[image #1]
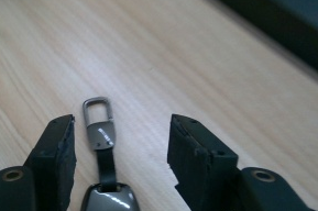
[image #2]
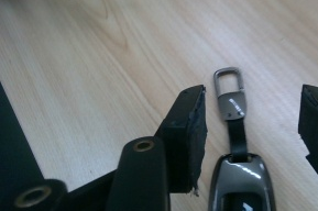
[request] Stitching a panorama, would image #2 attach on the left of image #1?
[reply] yes
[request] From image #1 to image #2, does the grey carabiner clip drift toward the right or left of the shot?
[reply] right
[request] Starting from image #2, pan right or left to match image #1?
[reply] right
